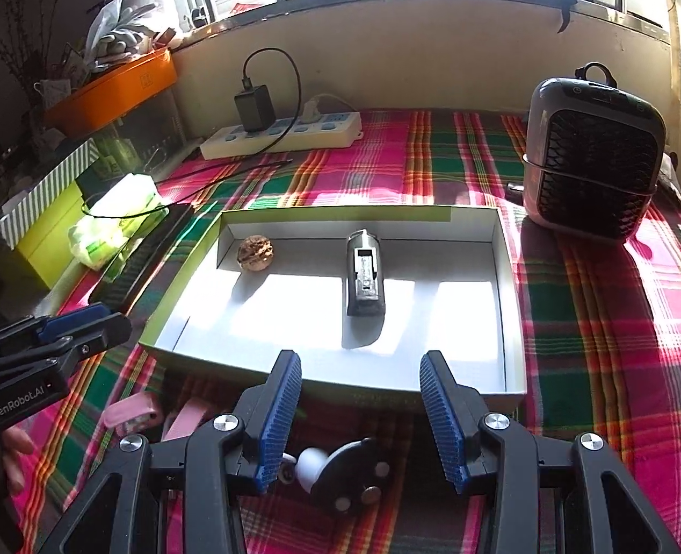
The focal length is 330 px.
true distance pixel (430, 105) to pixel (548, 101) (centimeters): 33.1
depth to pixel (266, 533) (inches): 5.4
